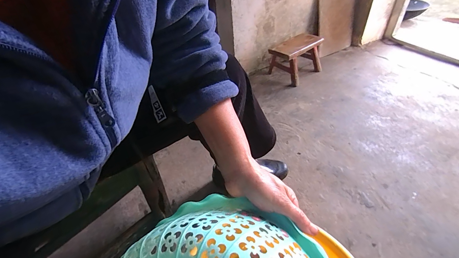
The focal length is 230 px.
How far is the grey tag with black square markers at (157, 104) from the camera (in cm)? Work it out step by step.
Endpoints: (148, 87), (163, 121)
Actual size: about 6.0 cm
Size in the image = sqrt((163 - 148)^2 + (121 - 87)^2) = 37 px
Depth = focal length * actual size / size in the image = 230 * 6.0 / 37 = 37.3 cm
